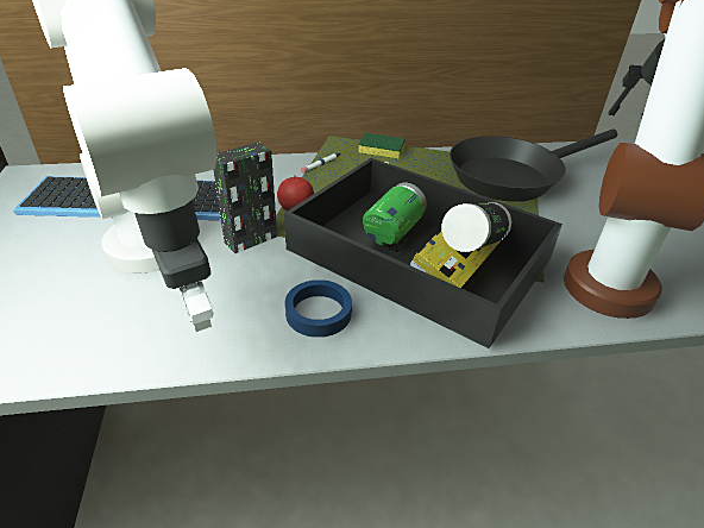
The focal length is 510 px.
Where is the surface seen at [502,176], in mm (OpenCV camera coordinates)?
(328, -191, 1114)

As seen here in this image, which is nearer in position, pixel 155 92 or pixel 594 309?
pixel 155 92

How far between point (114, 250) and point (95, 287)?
0.215ft

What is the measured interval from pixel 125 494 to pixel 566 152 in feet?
4.683

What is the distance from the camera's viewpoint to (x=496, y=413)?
5.378 ft

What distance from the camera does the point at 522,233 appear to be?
0.887m

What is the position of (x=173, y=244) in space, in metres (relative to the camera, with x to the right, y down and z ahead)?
(-0.193, -0.021, 0.542)

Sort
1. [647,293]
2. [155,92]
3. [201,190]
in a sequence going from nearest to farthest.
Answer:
1. [155,92]
2. [647,293]
3. [201,190]

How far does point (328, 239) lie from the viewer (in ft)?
2.650

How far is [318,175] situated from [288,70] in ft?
1.119

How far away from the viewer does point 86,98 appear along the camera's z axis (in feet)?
1.428

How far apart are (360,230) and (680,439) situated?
52.67 inches

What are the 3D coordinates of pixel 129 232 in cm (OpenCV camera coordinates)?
(-35.8, -5.1, 80.6)

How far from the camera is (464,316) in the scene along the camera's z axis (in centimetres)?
71.9

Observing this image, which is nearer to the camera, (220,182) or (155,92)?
(155,92)

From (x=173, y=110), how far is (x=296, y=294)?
0.369 m

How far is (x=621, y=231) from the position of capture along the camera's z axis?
0.737 m

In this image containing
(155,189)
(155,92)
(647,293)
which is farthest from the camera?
(647,293)

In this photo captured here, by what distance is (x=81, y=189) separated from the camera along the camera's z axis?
0.994 meters

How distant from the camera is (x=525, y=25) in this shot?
50.62 inches

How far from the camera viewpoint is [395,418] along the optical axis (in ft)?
5.282

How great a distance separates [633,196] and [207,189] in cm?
74.2

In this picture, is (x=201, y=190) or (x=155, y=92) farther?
(x=201, y=190)
